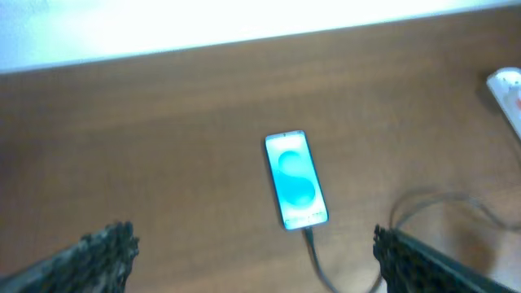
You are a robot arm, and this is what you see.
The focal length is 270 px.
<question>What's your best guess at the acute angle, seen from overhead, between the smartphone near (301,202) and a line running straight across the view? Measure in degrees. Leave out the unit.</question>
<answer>78</answer>
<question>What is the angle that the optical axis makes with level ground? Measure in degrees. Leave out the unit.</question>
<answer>69</answer>
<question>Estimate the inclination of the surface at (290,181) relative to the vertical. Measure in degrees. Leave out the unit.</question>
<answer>87</answer>
